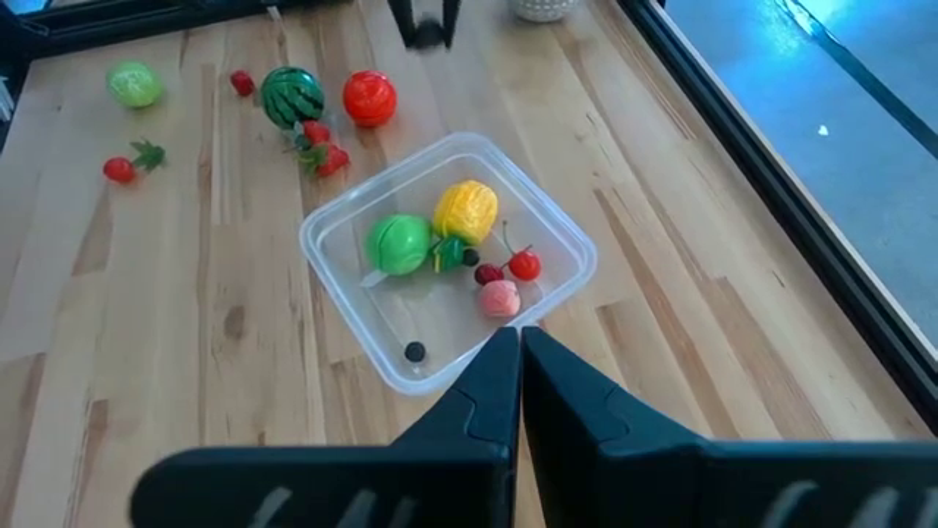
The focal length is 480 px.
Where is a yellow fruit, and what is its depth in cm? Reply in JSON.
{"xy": [466, 207], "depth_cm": 39.2}
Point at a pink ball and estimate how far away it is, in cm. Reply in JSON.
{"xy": [500, 299], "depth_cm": 37.4}
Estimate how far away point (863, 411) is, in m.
0.340
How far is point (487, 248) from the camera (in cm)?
41.6
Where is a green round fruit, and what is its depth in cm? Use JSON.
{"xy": [290, 90], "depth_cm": 45.1}
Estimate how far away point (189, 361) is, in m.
0.378
